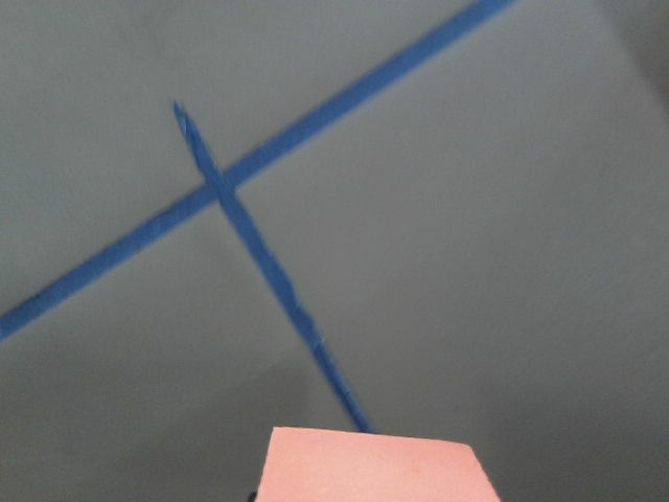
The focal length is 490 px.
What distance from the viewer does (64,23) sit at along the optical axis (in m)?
0.221

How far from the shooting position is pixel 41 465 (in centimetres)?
23.0

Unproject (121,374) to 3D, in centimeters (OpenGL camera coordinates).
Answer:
(-10.0, -5.7, -22.7)

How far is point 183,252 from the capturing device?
22.4 cm

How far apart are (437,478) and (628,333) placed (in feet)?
0.455

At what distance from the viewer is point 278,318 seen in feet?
0.737

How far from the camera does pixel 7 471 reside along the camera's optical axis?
0.231 meters

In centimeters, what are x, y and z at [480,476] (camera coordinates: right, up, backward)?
(4.1, -6.3, -13.9)

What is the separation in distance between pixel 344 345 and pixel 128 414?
0.351 ft

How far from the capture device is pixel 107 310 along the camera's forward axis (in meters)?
0.226

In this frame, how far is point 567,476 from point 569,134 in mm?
157

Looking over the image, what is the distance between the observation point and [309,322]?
22.4 centimetres

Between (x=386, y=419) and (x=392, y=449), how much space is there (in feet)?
0.273

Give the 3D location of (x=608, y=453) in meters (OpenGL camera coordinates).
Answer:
(0.126, -0.092, -0.223)

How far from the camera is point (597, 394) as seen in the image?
222mm

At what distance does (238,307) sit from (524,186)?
0.141 meters

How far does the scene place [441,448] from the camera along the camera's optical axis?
0.149 meters

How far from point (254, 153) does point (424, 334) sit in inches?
4.47
